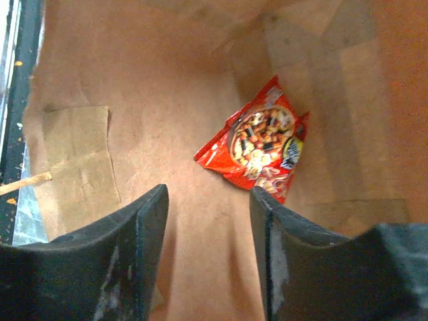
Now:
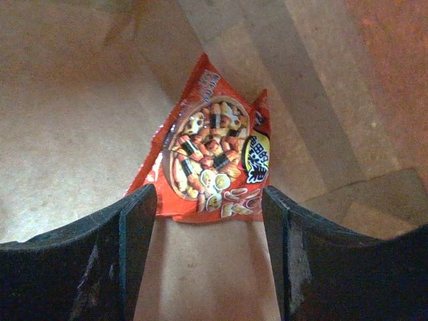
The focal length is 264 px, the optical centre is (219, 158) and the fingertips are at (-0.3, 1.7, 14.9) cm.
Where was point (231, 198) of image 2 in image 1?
[267, 174]
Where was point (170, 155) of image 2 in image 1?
[235, 134]
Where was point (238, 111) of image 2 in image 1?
[288, 118]
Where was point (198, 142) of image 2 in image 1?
[256, 131]
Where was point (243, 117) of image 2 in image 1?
[291, 123]
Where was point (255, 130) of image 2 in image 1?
[296, 135]
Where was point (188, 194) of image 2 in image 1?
[240, 161]
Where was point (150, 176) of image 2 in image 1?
[216, 144]
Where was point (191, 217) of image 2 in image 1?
[236, 178]
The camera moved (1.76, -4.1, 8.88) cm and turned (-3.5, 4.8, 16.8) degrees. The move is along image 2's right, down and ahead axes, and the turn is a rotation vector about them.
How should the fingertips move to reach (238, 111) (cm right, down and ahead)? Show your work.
Same point in image 1: (288, 118)
Lens distortion: small
With the camera's turn undone = (288, 118) rotated by (3.5, -4.8, -16.8) degrees = (249, 87)
Shift in y = 87 - 111 = -24 px
Pixels from centre = 87 - 158 = -71 px
Depth = (focal length × move down - pixels from centre × move ahead) / shift = (264 × (-4.1) - (-71) × 8.88) / (-24) = (-1082.4 - (-630.48)) / (-24) = -451.92 / (-24) = 18.8 cm
Right of the camera = (x - centre x) × depth / focal length = (238 - 219) × 18.8 / 264 = 1.4 cm
Down from the camera = (y - centre y) × depth / focal length = (111 - 158) × 18.8 / 264 = -3.3 cm
Offset = (right, down, depth) - fingertips = (1.4, -3.3, 18.8) - (-0.3, 1.7, 14.9) = (1.7, -5.0, 3.9) cm
Between the fingers? no
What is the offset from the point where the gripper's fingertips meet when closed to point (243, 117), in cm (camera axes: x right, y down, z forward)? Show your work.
Same point in image 1: (291, 123)
Lens distortion: small
With the camera's turn undone = (291, 123) rotated by (3.5, -4.8, -16.8) degrees = (253, 91)
Shift in y = 91 - 117 = -26 px
Pixels from centre = 91 - 158 = -67 px
Depth = (focal length × move down - pixels from centre × move ahead) / shift = (264 × (-4.1) - (-67) × 8.88) / (-26) = (-1082.4 - (-594.96)) / (-26) = -487.44 / (-26) = 18.7 cm
Right of the camera = (x - centre x) × depth / focal length = (243 - 219) × 18.7 / 264 = 1.7 cm
Down from the camera = (y - centre y) × depth / focal length = (117 - 158) × 18.7 / 264 = -2.9 cm
Offset = (right, down, depth) - fingertips = (1.7, -2.9, 18.7) - (-0.3, 1.7, 14.9) = (2.0, -4.6, 3.8) cm
Between the fingers? no
